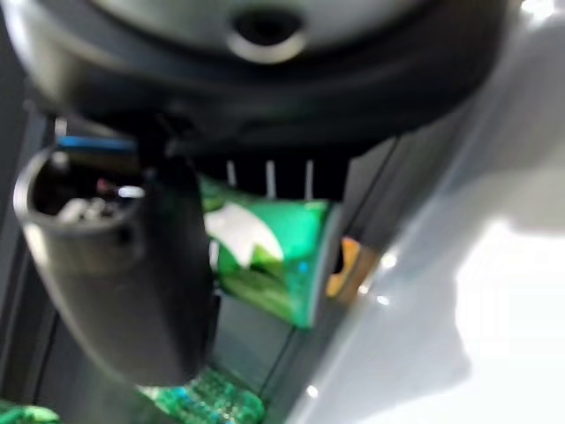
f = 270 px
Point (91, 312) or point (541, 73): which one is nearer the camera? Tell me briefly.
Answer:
Point (91, 312), it seems.
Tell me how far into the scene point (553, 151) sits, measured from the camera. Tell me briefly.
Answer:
Roughly 11.8 centimeters.
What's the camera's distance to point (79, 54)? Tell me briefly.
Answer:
About 4.0 centimeters from the camera.
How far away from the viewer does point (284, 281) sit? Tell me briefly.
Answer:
Its depth is about 9.0 centimeters.
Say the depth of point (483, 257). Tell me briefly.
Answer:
13.1 centimeters or so.
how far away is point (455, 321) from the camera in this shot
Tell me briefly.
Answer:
Estimated at 13.4 centimeters.
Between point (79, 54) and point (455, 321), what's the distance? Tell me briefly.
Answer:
About 16.8 centimeters.
